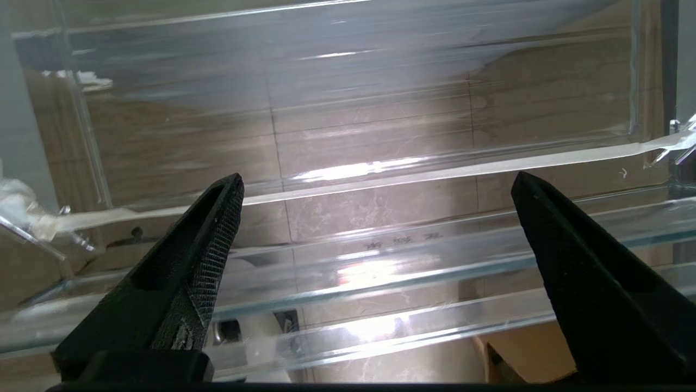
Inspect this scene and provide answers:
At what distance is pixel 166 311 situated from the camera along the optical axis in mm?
68

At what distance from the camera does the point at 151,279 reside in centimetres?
7.7

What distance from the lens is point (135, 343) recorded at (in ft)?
0.199

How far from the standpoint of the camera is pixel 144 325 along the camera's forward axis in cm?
6.4

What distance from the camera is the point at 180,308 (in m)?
0.072

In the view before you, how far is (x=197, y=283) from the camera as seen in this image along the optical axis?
0.082 m

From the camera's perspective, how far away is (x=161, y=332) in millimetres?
66

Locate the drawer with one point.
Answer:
(380, 136)
